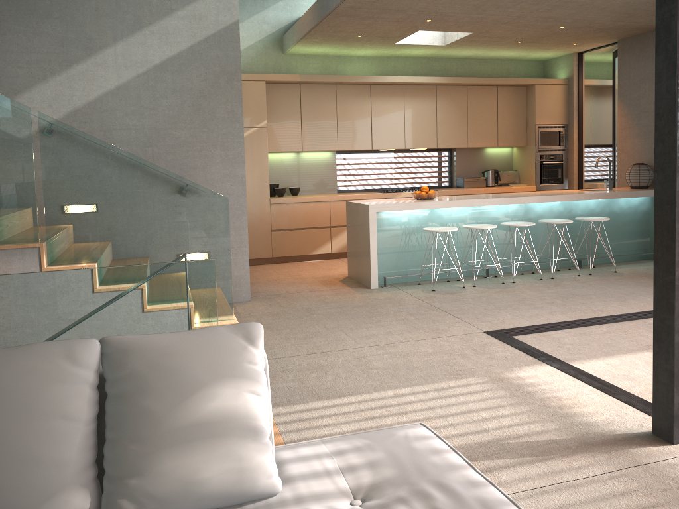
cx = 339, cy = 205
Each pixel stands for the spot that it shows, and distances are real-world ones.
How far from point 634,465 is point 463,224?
427 cm

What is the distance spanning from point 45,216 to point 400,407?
2728mm

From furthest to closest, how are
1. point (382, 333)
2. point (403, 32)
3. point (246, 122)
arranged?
point (246, 122)
point (403, 32)
point (382, 333)

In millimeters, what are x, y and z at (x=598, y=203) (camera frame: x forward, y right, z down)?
(7246, 3202, -19)

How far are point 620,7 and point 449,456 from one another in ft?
19.8

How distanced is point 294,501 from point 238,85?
4597mm

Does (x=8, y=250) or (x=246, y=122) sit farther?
(x=246, y=122)

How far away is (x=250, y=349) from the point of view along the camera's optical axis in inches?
68.5

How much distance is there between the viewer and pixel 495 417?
305cm

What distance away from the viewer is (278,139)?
26.7 ft

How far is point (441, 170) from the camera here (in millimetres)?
9505

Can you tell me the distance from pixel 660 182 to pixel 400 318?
9.01 feet

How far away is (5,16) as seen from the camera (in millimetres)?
5088

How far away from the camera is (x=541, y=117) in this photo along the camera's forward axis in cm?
911

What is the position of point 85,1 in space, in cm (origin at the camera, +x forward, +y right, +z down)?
(527, -228, -183)

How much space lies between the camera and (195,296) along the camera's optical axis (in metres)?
2.31

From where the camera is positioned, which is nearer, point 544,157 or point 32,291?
point 32,291

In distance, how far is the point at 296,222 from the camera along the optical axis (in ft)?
26.4

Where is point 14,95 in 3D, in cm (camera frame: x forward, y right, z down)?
(515, -285, -97)

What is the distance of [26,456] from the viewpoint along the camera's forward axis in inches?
58.6

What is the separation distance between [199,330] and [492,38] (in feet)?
23.2

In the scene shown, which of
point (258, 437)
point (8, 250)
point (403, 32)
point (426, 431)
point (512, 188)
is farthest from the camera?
point (512, 188)
